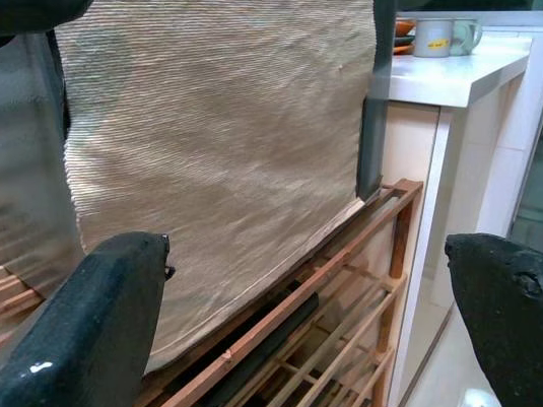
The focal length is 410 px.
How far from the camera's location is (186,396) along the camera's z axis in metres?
0.287

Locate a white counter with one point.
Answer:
(462, 73)

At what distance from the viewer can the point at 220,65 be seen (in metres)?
0.256

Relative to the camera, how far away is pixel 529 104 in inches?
36.14

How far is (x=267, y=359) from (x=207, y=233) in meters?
0.313

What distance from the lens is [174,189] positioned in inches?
9.98

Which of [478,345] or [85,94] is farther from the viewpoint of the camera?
[85,94]

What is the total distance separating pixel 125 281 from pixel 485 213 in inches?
43.14

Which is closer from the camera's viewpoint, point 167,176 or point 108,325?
point 108,325

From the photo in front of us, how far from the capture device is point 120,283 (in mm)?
70

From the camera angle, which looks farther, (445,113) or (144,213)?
(445,113)

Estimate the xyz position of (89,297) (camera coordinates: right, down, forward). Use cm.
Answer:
(-2.9, 1.5, 6.4)

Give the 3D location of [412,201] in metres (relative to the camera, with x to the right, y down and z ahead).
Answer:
(0.226, -0.003, 0.641)

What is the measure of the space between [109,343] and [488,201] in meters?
1.094

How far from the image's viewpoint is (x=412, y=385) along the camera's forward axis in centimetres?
95.5

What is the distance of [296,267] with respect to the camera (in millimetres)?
403

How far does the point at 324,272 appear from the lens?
42.7cm

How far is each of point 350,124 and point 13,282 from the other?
38.1cm
